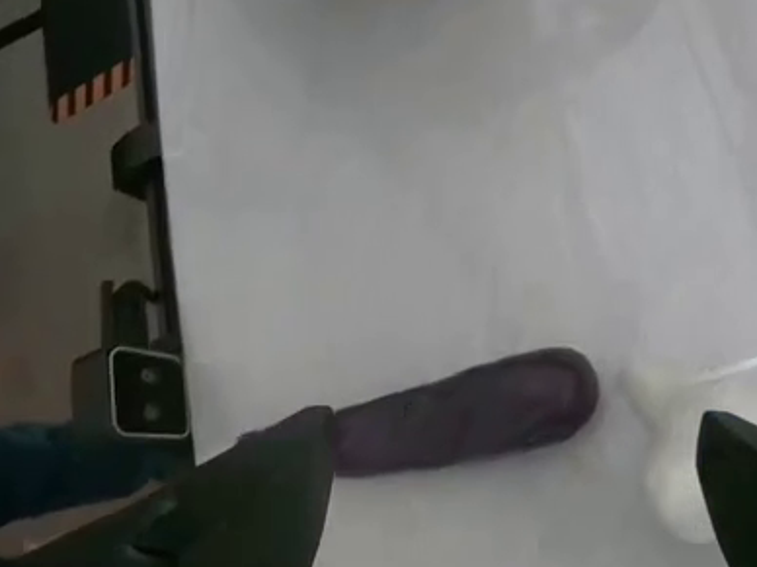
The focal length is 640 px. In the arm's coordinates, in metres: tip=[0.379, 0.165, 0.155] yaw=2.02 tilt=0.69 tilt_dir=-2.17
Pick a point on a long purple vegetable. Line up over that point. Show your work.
Long purple vegetable: at (461, 412)
Where the gripper would land: (640, 453)
Gap right in the picture ≈ -0.057 m
Gap up in the picture ≈ 0.014 m
Picture right, in the arm's axes = (cos(yaw), sin(yaw)) = (cos(2.02), sin(2.02)) = (-0.434, 0.901)
Picture up, in the arm's axes = (-sin(yaw), cos(yaw)) = (-0.901, -0.434)
Move = gap right · picture right + gap up · picture up = -0.057 · (-0.434, 0.901) + 0.014 · (-0.901, -0.434) = (0.012, -0.057) m
Goal = tip + move = (0.379, 0.165) + (0.012, -0.057) = (0.391, 0.108) m
Distance to move = √(0.012² + (-0.057)²) = 0.058 m
Lined up before the move (within 0.02 m)? 0.058 ≥ 0.02, so no
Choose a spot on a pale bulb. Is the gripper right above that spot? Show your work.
Pale bulb: at (676, 464)
Where the gripper would land: (640, 453)
Gap right in the picture ≈ 0.013 m
Gap up in the picture ≈ -0.005 m
Picture right, in the arm's axes = (cos(yaw), sin(yaw)) = (cos(2.02), sin(2.02)) = (-0.434, 0.901)
Picture up, in the arm's axes = (-sin(yaw), cos(yaw)) = (-0.901, -0.434)
Move = gap right · picture right + gap up · picture up = 0.013 · (-0.434, 0.901) + (-0.005) · (-0.901, -0.434) = (-0.001, 0.014) m
Goal = tip + move = (0.379, 0.165) + (-0.001, 0.014) = (0.378, 0.179) m
Distance to move = √((-0.001)² + 0.014²) = 0.014 m
Lined up (within 0.02 m)? 0.014 < 0.02, so yes
